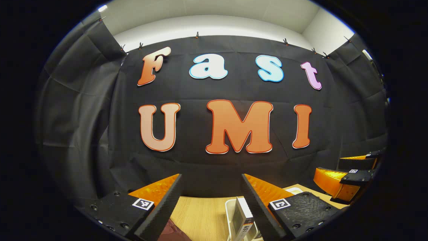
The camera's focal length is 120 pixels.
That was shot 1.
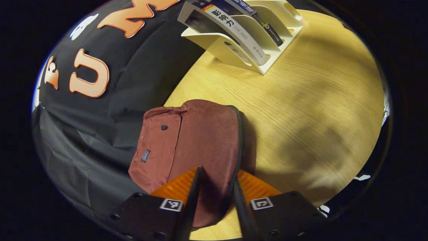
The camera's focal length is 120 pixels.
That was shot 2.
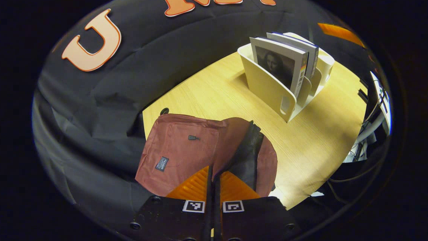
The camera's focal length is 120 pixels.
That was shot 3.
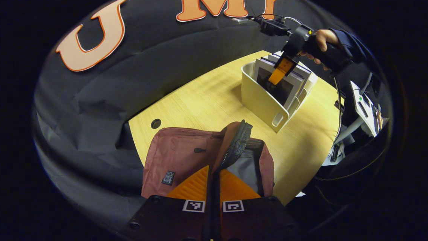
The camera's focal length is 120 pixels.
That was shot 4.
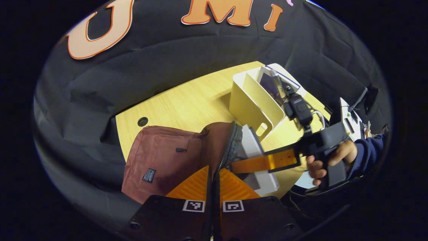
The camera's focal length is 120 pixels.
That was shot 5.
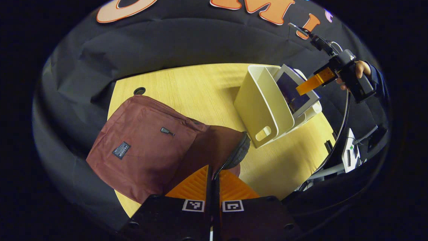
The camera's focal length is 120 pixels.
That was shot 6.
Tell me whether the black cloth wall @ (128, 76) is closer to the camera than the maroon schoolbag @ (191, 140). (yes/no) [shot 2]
no
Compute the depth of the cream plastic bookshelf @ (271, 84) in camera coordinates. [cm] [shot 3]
30.5 centimeters
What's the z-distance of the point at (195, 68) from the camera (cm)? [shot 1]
71.3 centimeters
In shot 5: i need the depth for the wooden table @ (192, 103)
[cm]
58.5 centimeters
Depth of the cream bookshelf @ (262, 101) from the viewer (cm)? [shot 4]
40.4 centimeters
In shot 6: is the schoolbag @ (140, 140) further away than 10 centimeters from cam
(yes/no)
yes
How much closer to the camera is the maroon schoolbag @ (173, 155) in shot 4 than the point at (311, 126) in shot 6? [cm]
19.4 centimeters
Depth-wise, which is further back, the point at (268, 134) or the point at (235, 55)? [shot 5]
the point at (235, 55)
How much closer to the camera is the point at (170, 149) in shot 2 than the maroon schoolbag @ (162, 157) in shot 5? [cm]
7.2 centimeters
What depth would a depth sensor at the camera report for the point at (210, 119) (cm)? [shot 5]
53.6 centimeters
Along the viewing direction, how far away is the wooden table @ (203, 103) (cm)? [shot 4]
56.2 centimeters
